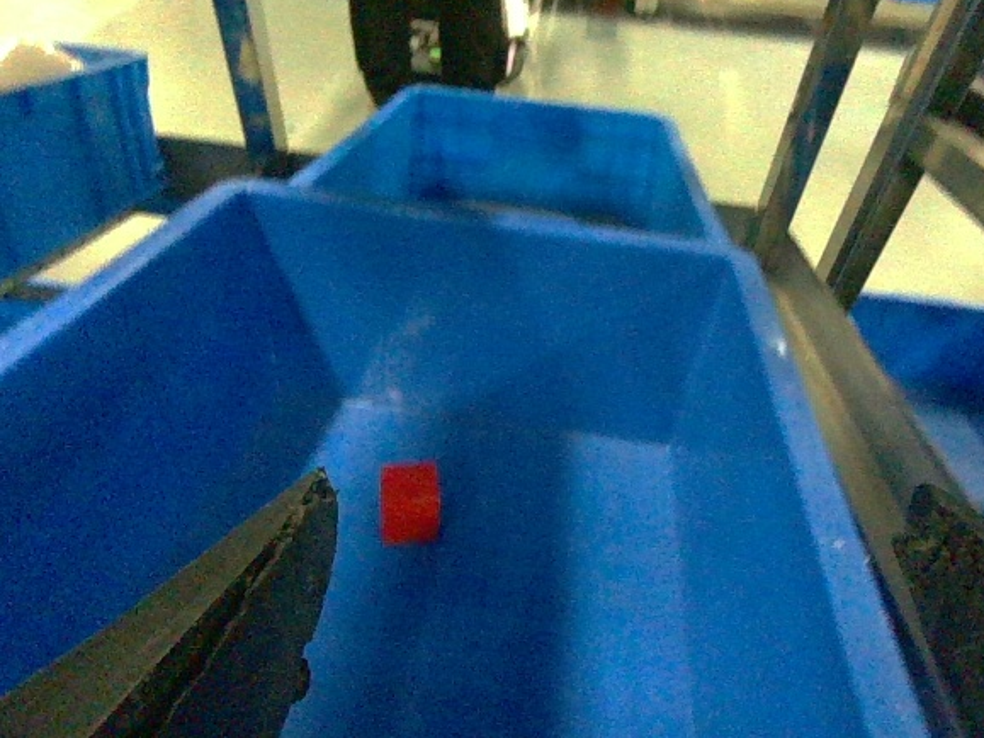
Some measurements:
Hey, is the small red magnetic block within 8 inches of your fingertips right now?
Nope
